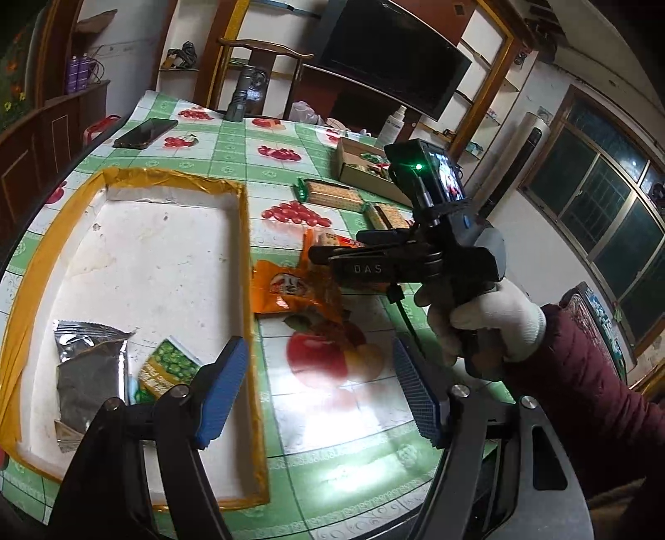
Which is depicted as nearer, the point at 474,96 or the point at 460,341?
the point at 460,341

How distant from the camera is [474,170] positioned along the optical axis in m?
2.318

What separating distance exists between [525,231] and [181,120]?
312.7 centimetres

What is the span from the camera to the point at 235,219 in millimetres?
272

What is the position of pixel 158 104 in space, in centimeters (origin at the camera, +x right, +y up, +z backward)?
(-39.2, 40.7, -42.9)

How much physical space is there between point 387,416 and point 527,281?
3.023 meters

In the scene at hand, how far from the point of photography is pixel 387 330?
0.249 m

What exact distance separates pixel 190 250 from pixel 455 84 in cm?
226.6

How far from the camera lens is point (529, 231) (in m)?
2.116

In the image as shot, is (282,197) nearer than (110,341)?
No

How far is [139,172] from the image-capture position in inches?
8.64

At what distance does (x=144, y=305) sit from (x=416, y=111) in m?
2.269

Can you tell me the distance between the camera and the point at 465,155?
2.135 meters

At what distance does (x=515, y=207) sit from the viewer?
2.223 m

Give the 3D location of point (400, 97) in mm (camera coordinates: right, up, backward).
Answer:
(584, 1281, -1490)

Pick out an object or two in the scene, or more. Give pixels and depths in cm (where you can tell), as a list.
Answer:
- green packet [166,370]: 13.6 cm
- silver pouch [87,370]
- white tray [180,263]: 21.3 cm

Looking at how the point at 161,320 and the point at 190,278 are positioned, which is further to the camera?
the point at 190,278

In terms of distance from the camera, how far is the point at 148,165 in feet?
0.986
